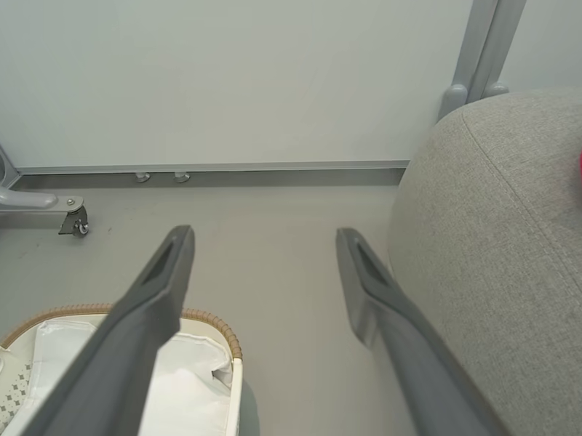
how much further is point column 41, row 94 than point column 537, row 176 from the cam Answer: About 352 millimetres.
Estimate the camera's range to point column 28, row 256. Answer: About 676 millimetres.
How far does the camera sit from point column 85, row 25? Answer: About 559 millimetres.
Can you tell if point column 501, row 357 is closer to the camera than point column 22, row 384? Answer: Yep.
What's the distance to point column 384, row 99 from the camera position? Answer: About 662 millimetres.
Tell me how far it is between point column 22, row 384 and point column 41, row 94. Answer: About 537 millimetres.
